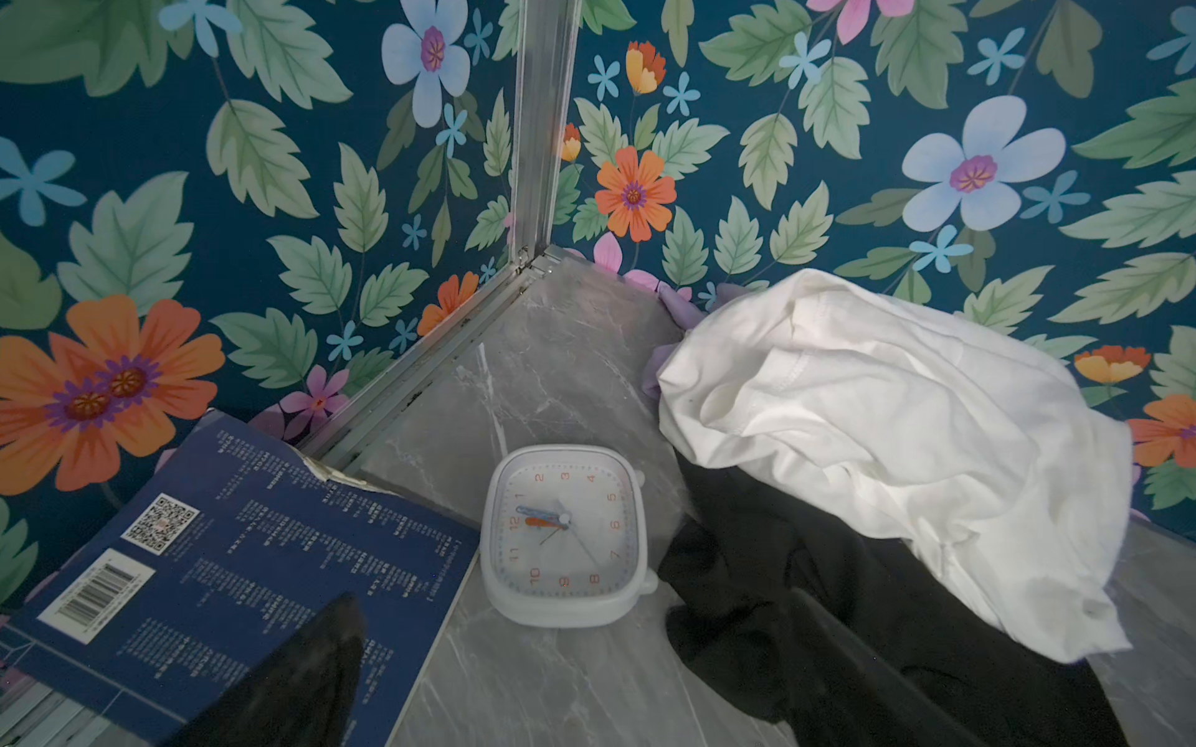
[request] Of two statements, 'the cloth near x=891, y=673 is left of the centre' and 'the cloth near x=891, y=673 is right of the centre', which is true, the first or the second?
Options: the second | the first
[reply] the second
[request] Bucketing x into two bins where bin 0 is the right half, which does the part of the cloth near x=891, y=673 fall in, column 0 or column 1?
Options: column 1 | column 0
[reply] column 0
